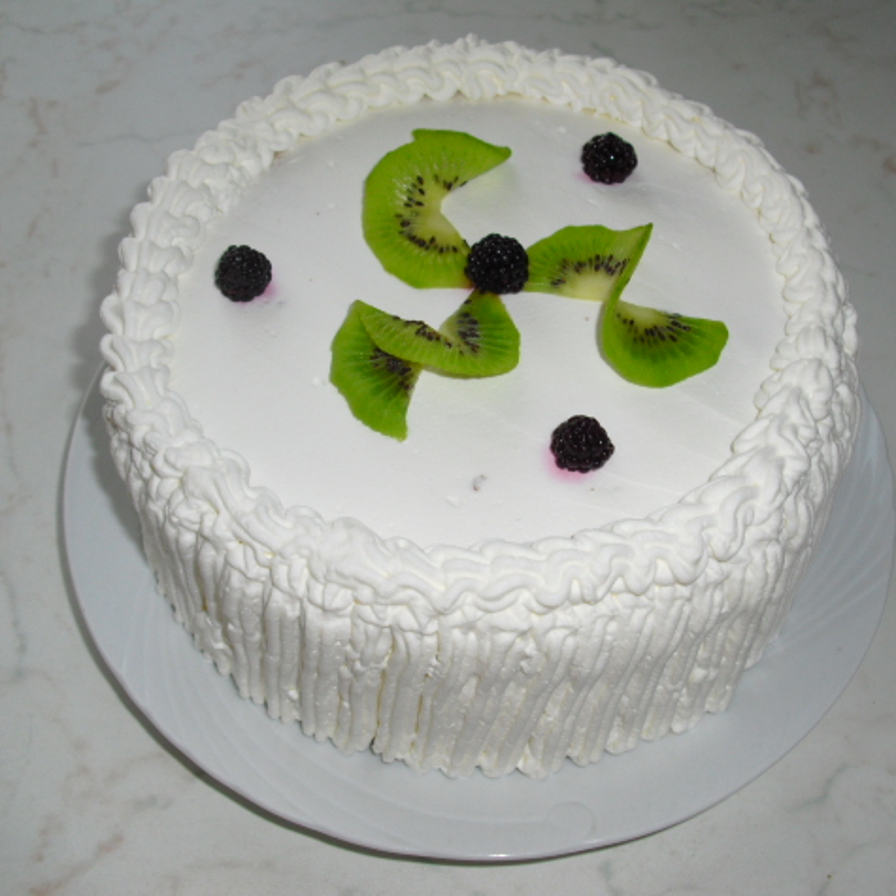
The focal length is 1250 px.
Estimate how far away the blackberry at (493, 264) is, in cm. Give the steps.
Opposite edges: (466, 264), (529, 264)
Actual span ~ 2.0 cm
Span in the image = 529 - 466 = 63 px
Distance = focal length * actual span / span in the image = 1250 * 2.0 / 63 = 39.7 cm
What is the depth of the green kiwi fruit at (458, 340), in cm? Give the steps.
Opposite edges: (373, 344), (519, 332)
Actual span ~ 4.6 cm
Span in the image = sqrt((519 - 373)**2 + (344 - 332)**2) = 146 px
Distance = focal length * actual span / span in the image = 1250 * 4.6 / 146 = 39.4 cm
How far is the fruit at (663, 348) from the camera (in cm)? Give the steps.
Opposite edges: (598, 332), (719, 360)
Actual span ~ 3.9 cm
Span in the image = sqrt((719 - 598)**2 + (360 - 332)**2) = 124 px
Distance = focal length * actual span / span in the image = 1250 * 3.9 / 124 = 39.3 cm
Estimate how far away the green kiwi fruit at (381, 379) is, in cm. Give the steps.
Opposite edges: (356, 301), (403, 440)
Actual span ~ 4.5 cm
Span in the image = sqrt((403 - 356)**2 + (440 - 301)**2) = 147 px
Distance = focal length * actual span / span in the image = 1250 * 4.5 / 147 = 38.3 cm
